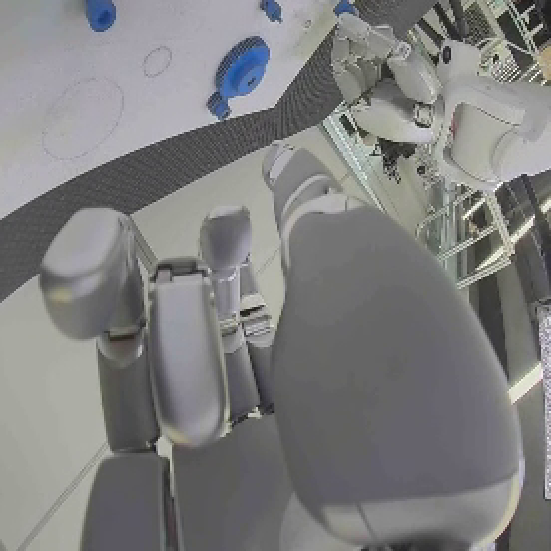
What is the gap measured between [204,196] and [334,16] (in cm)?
99.1

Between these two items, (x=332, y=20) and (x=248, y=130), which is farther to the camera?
(x=248, y=130)

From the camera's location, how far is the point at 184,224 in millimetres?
1127

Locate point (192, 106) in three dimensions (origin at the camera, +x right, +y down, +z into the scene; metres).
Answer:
(-0.089, -0.138, 0.253)

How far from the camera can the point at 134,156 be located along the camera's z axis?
0.251 meters

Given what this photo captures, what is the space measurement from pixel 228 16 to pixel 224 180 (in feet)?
3.603

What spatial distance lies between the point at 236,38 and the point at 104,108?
125mm

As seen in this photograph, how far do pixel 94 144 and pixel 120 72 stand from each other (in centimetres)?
6.0

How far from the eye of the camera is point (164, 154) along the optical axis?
29.6 centimetres

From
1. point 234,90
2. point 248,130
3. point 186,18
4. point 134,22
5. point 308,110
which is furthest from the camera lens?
point 308,110

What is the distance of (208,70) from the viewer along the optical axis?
223mm

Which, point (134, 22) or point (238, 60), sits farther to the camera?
point (238, 60)

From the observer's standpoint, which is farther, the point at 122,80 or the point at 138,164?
the point at 138,164

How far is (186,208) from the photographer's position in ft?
3.754

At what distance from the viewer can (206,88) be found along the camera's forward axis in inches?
9.60

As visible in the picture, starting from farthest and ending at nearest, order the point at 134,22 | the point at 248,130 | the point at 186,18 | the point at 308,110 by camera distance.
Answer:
the point at 308,110 → the point at 248,130 → the point at 186,18 → the point at 134,22

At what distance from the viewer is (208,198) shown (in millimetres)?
1193

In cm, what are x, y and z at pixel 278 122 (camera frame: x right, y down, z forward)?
(0.2, -24.5, 50.6)

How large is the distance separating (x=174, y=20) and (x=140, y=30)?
0.026m

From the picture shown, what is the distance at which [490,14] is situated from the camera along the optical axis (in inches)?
68.13

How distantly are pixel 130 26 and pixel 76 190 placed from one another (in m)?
0.144

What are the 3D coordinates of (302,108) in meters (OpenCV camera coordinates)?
(0.053, -0.288, 0.534)

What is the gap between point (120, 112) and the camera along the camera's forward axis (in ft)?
0.598
